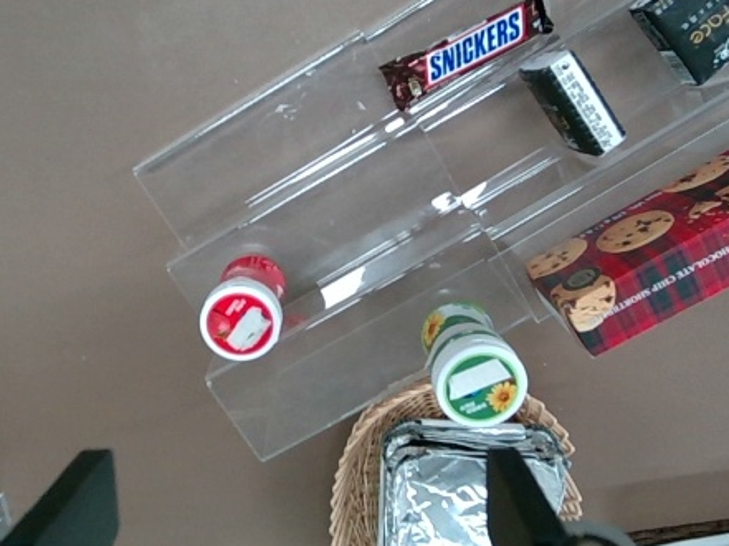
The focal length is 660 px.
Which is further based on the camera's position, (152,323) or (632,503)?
(632,503)

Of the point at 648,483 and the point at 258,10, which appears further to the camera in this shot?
the point at 648,483

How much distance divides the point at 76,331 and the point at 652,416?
1.771 ft

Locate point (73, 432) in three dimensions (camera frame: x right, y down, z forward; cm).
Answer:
(-27.7, 15.1, 63.2)

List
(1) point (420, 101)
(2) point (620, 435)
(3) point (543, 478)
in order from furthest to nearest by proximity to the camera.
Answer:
(2) point (620, 435), (3) point (543, 478), (1) point (420, 101)

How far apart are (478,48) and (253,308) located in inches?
9.79

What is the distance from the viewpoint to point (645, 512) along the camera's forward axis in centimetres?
67.2

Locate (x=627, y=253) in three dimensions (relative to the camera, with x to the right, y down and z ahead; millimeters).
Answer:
(162, -12, 409)

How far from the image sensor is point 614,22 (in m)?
0.53

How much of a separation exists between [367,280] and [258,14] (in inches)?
9.38

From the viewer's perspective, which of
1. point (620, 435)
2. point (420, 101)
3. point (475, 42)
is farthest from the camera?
point (620, 435)

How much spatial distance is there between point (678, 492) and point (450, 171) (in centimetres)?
39.2

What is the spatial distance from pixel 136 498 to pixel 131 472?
2.7 cm

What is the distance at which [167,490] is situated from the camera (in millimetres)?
647

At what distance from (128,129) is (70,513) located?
0.47 meters

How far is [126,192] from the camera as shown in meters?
0.56

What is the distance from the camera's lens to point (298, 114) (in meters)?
0.54

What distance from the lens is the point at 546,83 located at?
17.60 inches

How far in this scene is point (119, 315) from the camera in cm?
59.0

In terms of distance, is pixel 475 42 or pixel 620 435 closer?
pixel 475 42

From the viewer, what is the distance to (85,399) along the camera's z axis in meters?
0.61

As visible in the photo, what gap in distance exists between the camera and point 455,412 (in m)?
0.36

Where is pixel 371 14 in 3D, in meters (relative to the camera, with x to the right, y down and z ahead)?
(0.005, -0.211, 0.523)
